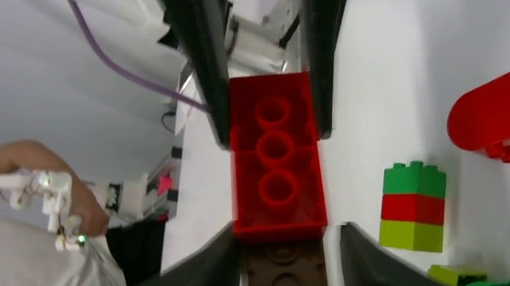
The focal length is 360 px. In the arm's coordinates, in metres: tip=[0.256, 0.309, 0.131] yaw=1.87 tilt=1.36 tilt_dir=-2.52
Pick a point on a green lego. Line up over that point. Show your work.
Green lego: pixel (454, 276)
Where the gripper would land: (485, 252)
Error right in the picture ≈ -0.006 m
Error up in the picture ≈ -0.015 m
Picture right, in the arm's axes = (cos(yaw), sin(yaw)) = (cos(1.87), sin(1.87)) = (-0.295, 0.956)
Picture up, in the arm's axes = (-sin(yaw), cos(yaw)) = (-0.956, -0.295)
Move = error right × picture right + error up × picture up = -0.006 × (-0.295, 0.956) + (-0.015) × (-0.956, -0.295) = (0.016, -0.001) m
Target = tip + move = (0.256, 0.309) + (0.016, -0.001) = (0.272, 0.308) m
Distance to move = √(0.016² + (-0.001)²) = 0.016 m
Lined up already (within 0.02 m)? 0.016 < 0.02, so yes
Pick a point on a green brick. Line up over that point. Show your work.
Green brick: pixel (422, 178)
Where the gripper would land: (485, 252)
Error right in the picture ≈ -0.021 m
Error up in the picture ≈ 0.051 m
Picture right, in the arm's axes = (cos(yaw), sin(yaw)) = (cos(1.87), sin(1.87)) = (-0.295, 0.956)
Picture up, in the arm's axes = (-sin(yaw), cos(yaw)) = (-0.956, -0.295)
Move = error right × picture right + error up × picture up = -0.021 × (-0.295, 0.956) + 0.051 × (-0.956, -0.295) = (-0.043, -0.035) m
Target = tip + move = (0.256, 0.309) + (-0.043, -0.035) = (0.213, 0.274) m
Distance to move = √((-0.043)² + (-0.035)²) = 0.055 m
Lined up already (within 0.02 m)? 0.055 ≥ 0.02, so no
